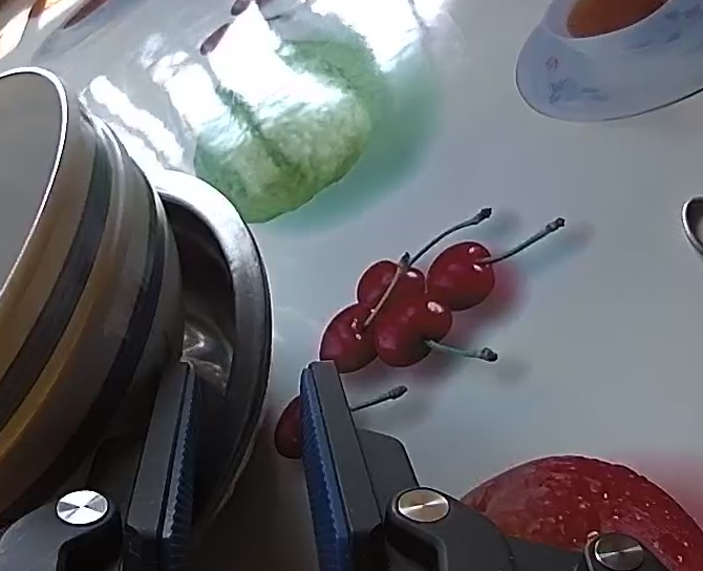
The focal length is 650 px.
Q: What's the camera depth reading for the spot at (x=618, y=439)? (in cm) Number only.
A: 12.3
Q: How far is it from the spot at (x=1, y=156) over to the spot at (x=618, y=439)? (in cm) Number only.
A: 15.7
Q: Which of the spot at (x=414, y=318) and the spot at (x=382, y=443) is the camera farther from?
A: spot at (x=414, y=318)
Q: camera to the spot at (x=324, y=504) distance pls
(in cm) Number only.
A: 8.6
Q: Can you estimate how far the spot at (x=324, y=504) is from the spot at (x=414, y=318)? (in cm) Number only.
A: 7.9
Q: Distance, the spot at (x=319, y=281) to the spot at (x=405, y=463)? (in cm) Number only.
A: 9.0
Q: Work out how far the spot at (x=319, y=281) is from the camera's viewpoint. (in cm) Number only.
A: 17.8
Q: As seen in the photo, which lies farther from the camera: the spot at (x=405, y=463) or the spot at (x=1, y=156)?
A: spot at (x=1, y=156)
